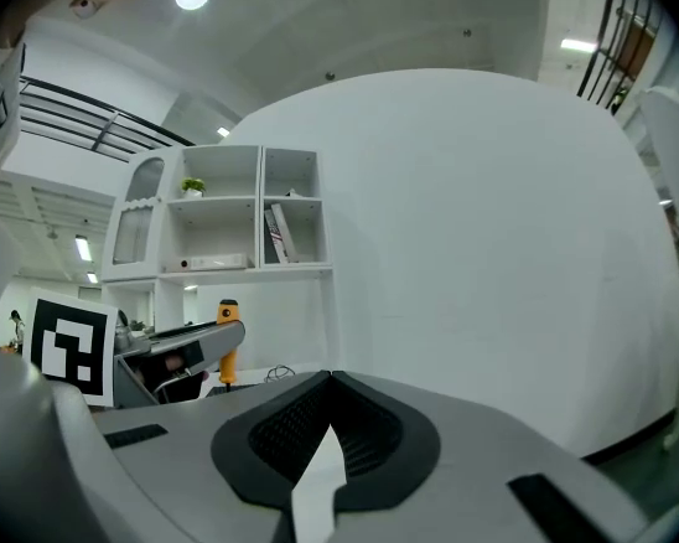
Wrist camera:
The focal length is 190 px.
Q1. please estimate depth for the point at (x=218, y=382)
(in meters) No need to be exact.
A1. Close to 0.68 m.

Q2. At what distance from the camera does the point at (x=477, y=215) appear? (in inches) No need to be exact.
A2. Depth: 29 in.

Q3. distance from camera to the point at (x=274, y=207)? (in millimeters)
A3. That's 746 mm.

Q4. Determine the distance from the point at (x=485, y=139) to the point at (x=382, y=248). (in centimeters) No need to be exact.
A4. About 84 cm apart.

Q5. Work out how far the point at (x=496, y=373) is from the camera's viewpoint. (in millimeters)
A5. The camera is 589 mm from the point at (x=496, y=373).

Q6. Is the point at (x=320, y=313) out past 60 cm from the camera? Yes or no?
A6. yes

